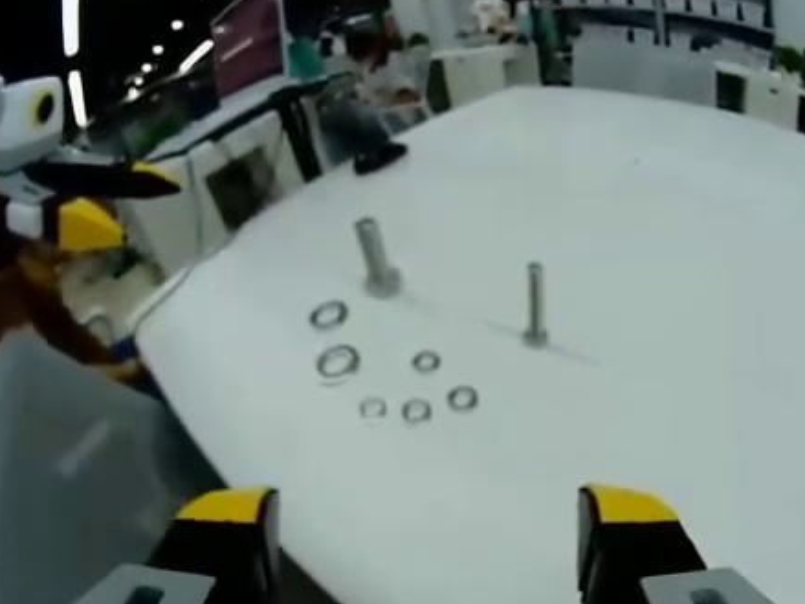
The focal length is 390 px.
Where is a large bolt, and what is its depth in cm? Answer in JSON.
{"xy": [385, 279], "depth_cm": 33.3}
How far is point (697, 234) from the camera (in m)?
0.31
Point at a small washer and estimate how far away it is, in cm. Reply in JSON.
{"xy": [463, 399], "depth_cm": 23.9}
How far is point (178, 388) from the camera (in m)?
0.31
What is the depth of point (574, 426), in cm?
20.5
